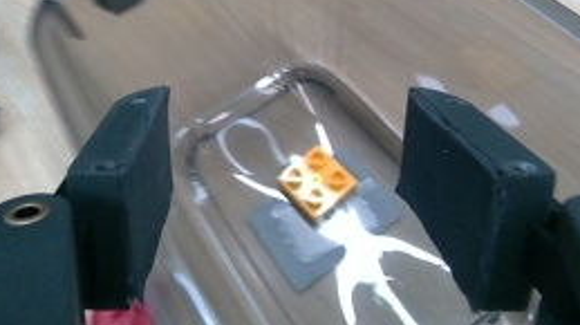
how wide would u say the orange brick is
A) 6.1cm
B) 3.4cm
B) 3.4cm
